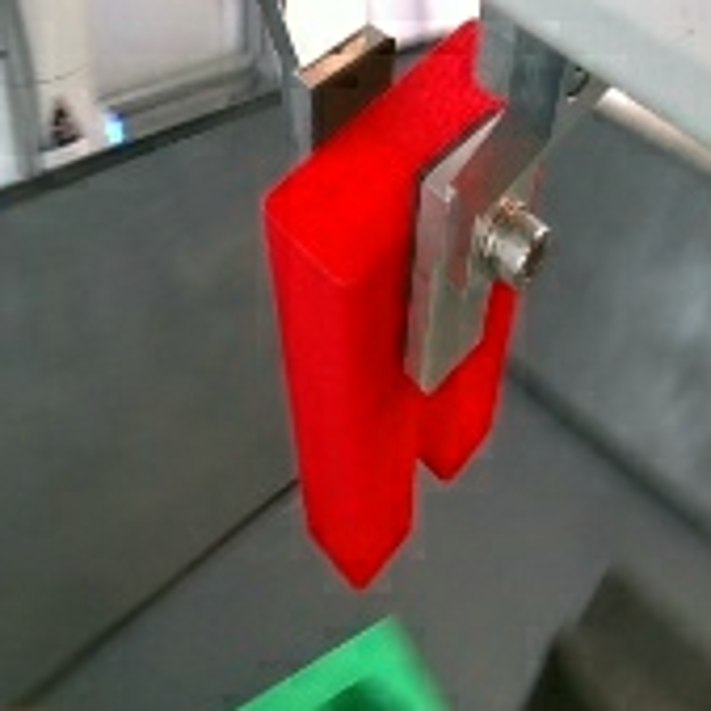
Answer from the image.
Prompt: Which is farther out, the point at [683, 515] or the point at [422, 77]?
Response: the point at [683, 515]

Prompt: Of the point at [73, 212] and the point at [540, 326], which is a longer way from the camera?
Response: the point at [540, 326]

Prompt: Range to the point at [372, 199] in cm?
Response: 12.5 centimeters

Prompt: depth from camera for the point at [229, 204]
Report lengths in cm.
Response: 49.6 centimeters

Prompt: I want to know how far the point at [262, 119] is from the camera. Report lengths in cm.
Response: 52.2 centimeters

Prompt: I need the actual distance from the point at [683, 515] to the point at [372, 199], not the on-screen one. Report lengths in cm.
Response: 51.5 centimeters

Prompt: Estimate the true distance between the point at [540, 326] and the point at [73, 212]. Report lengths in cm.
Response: 40.8 centimeters

